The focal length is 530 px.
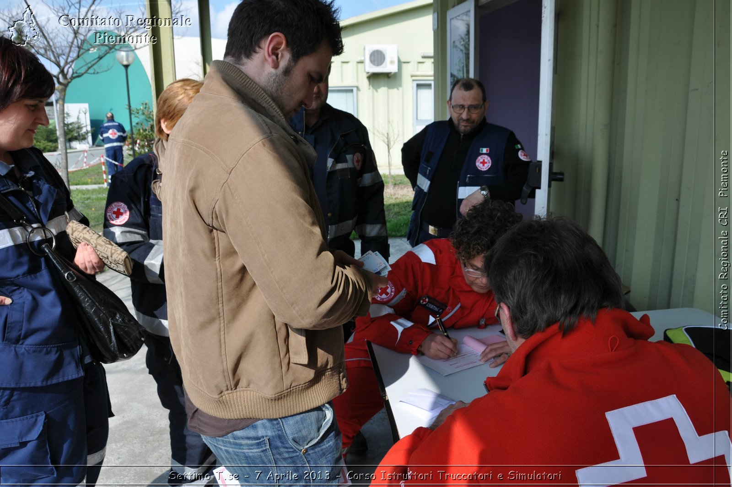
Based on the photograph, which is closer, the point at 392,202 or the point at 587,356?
the point at 587,356

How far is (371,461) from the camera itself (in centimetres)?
285

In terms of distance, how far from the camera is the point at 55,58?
21.3 ft

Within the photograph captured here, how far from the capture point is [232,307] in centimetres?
119

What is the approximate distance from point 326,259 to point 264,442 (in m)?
0.52

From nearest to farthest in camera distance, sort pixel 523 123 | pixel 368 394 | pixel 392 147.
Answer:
pixel 368 394, pixel 523 123, pixel 392 147

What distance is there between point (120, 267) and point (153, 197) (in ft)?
1.37

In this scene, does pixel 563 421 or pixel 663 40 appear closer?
pixel 563 421

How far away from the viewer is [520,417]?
1024 mm

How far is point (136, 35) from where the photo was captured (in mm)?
4965

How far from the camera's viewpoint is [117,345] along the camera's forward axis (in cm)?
192

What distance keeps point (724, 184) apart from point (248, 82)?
7.59ft

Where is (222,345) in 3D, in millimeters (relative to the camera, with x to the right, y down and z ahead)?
(-329, 233, 1216)

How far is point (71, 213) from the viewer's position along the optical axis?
2049 millimetres

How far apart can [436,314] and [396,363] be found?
394 millimetres

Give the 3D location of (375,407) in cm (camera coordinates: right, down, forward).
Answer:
(5, 76, 245)

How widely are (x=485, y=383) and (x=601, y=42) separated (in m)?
2.66

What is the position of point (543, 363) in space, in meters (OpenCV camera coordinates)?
(0.39, 0.26, 1.15)

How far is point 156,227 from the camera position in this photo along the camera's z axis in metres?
2.29

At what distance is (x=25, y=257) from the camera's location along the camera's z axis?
1708 mm

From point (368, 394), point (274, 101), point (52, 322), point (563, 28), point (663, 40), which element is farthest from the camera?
point (563, 28)

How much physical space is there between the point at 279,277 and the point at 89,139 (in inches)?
769
